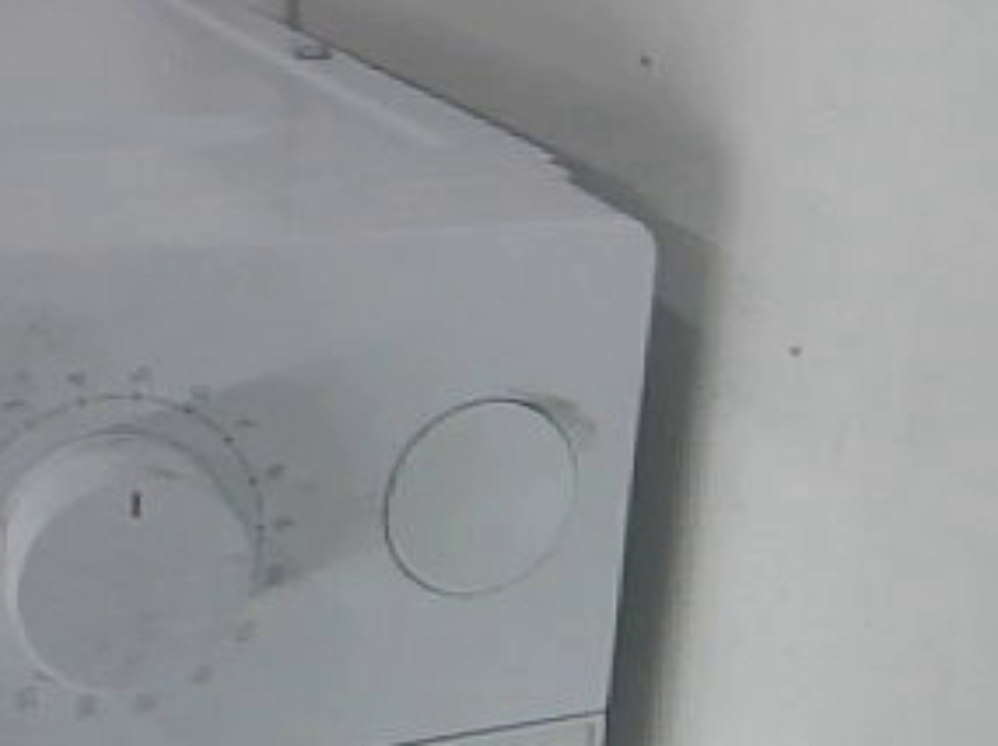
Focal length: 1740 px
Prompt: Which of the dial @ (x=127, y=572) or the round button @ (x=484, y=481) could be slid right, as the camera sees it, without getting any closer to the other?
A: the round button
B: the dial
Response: A

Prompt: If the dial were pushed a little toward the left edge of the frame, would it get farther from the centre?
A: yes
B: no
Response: A

